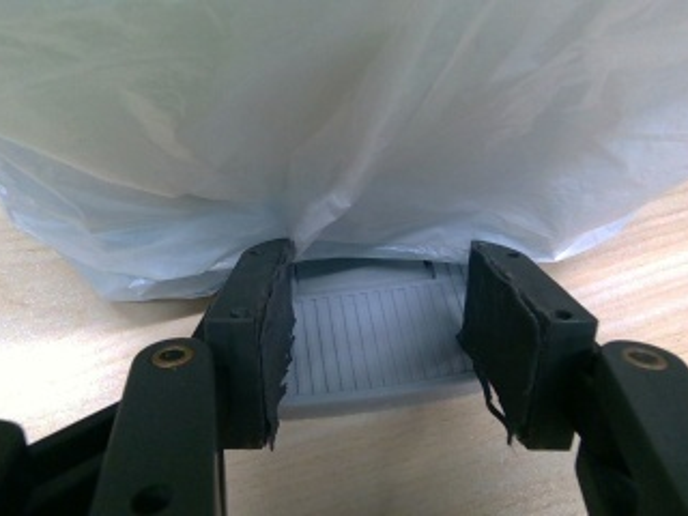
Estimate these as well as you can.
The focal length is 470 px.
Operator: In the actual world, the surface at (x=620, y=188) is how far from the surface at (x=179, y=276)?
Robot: 9.7 centimetres
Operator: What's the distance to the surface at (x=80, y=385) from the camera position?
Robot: 11.4 centimetres
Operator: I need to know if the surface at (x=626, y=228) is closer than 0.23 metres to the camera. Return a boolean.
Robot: True
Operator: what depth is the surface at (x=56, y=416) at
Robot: 10.9 centimetres
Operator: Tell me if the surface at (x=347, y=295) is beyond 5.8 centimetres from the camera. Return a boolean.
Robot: True
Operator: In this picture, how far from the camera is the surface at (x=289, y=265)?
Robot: 9.8 centimetres
